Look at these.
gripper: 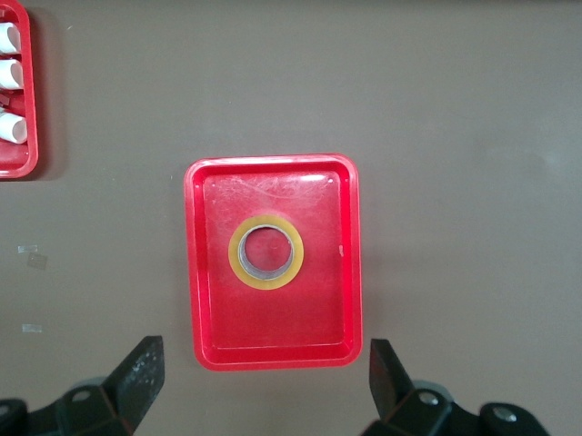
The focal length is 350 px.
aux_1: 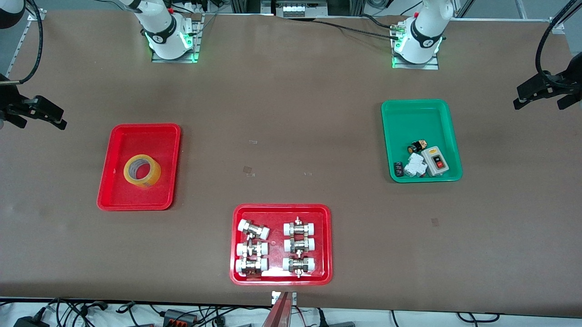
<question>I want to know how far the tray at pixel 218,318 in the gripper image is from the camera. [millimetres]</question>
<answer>576 millimetres</answer>
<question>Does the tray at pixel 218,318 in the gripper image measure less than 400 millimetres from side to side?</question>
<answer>yes</answer>
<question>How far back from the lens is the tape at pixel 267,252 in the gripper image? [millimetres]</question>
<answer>571 millimetres</answer>
